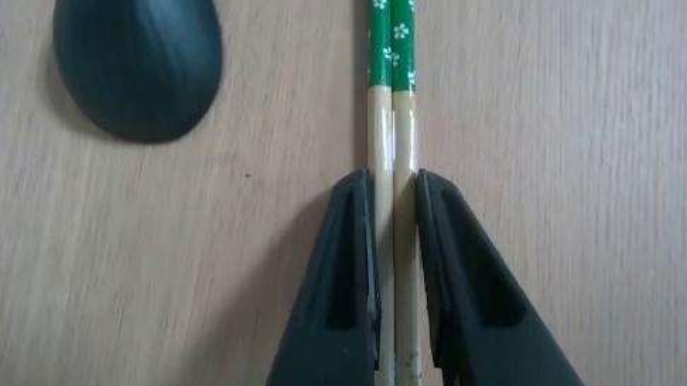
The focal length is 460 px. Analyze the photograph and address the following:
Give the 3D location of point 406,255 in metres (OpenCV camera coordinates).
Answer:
(0.016, 0.016, 0.117)

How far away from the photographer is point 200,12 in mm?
117

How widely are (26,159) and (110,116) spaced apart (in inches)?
1.15

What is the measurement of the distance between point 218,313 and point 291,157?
47 mm

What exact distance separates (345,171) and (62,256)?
8.0cm

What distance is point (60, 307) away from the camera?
0.125 meters

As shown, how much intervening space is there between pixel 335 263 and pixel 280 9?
0.264ft

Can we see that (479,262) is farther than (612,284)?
No

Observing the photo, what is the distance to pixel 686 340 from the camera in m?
0.124

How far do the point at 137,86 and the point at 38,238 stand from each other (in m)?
0.051

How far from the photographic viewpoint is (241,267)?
0.128 meters

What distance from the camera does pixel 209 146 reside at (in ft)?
0.426

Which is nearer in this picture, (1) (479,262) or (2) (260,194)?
(1) (479,262)

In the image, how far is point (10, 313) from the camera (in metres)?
0.124

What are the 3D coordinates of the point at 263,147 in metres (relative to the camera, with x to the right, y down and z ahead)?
(-0.022, -0.013, 0.130)

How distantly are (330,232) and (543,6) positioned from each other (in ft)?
0.309

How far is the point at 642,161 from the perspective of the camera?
12.9 cm

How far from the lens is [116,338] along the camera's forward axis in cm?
12.5

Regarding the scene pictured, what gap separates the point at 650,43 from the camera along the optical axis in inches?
5.24

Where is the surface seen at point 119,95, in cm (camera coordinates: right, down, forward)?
(-5.6, -2.4, 11.7)
